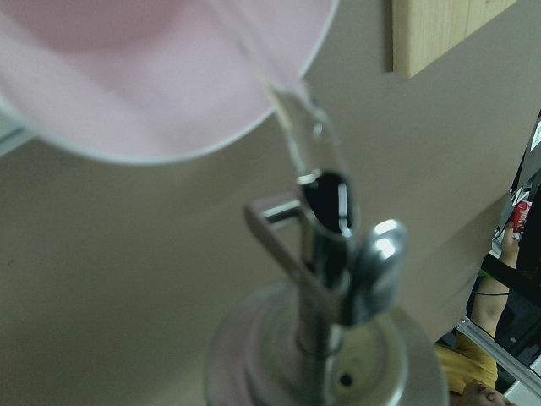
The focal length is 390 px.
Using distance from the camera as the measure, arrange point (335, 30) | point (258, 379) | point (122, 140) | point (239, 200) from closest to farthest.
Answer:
1. point (122, 140)
2. point (258, 379)
3. point (335, 30)
4. point (239, 200)

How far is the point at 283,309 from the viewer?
20.2 centimetres

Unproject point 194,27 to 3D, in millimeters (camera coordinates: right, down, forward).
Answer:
(-22, -50, 113)

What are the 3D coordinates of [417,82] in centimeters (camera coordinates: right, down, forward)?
(12.6, -10.3, 33.9)

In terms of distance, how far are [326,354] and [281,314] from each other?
31 millimetres

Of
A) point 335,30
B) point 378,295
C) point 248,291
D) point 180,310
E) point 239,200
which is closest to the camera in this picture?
point 378,295

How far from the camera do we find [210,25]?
11.0 cm

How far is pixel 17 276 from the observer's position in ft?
0.716

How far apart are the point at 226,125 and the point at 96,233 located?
173 millimetres

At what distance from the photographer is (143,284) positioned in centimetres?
28.2

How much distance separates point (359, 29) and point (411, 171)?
0.204m

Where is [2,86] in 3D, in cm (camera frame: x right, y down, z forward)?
(-4.4, -1.9, 6.4)

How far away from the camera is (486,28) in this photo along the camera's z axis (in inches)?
13.96

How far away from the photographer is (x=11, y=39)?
3.53 inches

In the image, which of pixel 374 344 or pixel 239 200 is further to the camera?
pixel 239 200

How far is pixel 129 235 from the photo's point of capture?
0.817ft

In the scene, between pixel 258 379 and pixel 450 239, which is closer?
pixel 258 379

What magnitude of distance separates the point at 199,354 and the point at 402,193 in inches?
11.01

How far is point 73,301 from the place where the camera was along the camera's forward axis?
0.252 metres

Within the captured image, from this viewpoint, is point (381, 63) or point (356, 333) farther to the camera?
point (381, 63)

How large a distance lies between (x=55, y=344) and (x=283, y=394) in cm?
17.5

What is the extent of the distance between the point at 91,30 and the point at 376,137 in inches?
10.86

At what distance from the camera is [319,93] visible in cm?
27.7
